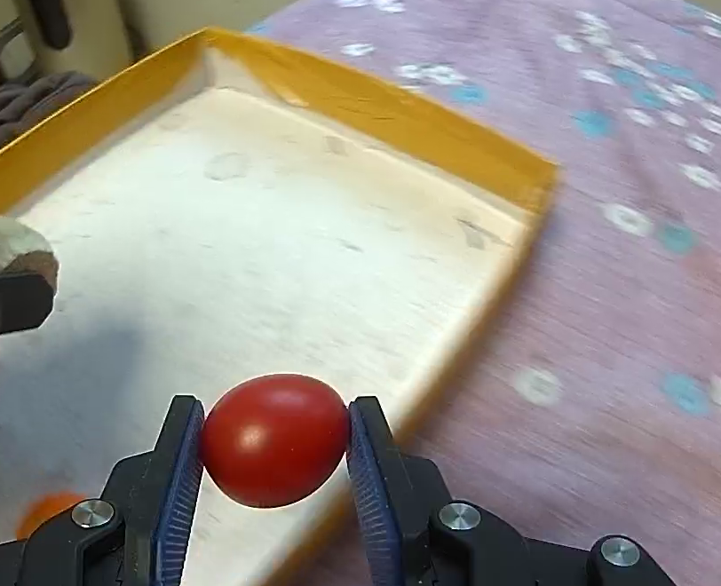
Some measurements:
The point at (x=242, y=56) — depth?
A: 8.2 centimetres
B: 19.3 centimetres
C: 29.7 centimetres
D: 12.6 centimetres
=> C
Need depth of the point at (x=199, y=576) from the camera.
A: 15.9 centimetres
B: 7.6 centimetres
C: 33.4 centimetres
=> A
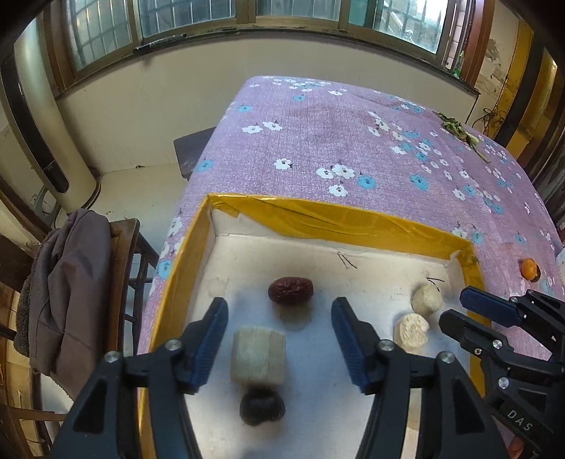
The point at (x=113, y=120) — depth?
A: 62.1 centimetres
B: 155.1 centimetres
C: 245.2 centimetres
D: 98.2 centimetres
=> D
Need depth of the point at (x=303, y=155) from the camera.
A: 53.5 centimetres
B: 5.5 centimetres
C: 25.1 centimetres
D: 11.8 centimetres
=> C
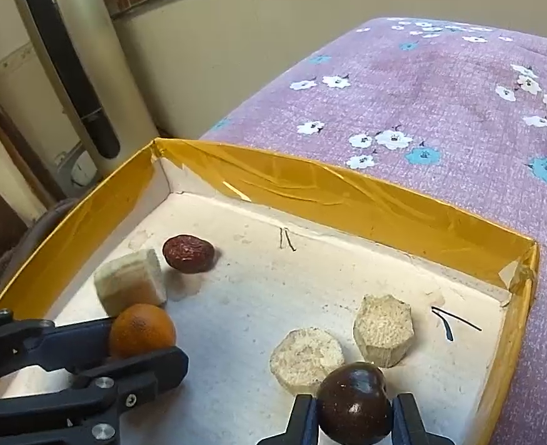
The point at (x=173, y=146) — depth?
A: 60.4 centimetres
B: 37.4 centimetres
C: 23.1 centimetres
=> C
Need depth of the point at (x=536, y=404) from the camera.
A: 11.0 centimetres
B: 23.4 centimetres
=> A
